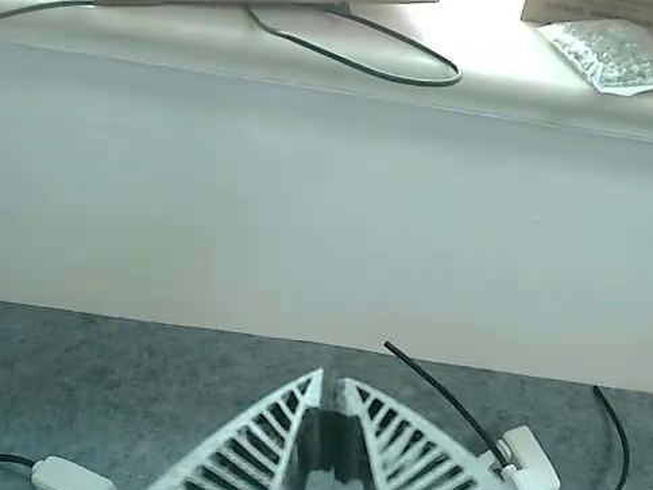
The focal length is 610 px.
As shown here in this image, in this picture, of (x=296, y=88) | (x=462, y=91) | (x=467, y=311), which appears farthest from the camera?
(x=467, y=311)

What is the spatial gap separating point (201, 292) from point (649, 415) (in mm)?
373

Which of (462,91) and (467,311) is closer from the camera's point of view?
(462,91)

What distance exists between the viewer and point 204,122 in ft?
1.258

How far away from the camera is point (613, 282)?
41.5cm

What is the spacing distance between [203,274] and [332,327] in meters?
0.110

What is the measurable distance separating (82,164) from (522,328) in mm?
336

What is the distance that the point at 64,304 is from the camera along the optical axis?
1.730ft

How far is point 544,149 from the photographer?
1.165 feet

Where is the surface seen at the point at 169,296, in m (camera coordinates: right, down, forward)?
(-0.125, 0.041, 0.500)

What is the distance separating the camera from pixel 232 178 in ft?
1.344

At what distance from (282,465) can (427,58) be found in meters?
0.250

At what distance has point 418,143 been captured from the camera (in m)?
0.367

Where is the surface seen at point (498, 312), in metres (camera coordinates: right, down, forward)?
(0.131, 0.051, 0.452)

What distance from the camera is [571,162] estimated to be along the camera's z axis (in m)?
0.357

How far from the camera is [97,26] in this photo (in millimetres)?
327

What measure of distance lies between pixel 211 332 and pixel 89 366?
0.306ft

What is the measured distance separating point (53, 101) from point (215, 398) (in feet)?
0.760

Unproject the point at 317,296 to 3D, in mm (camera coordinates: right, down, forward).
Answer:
(-7, 40, 473)

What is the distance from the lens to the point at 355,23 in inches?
12.91

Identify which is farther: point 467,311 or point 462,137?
point 467,311

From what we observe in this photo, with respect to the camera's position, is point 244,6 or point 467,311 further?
point 467,311

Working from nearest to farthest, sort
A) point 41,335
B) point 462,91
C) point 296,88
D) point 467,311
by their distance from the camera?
point 462,91, point 296,88, point 467,311, point 41,335
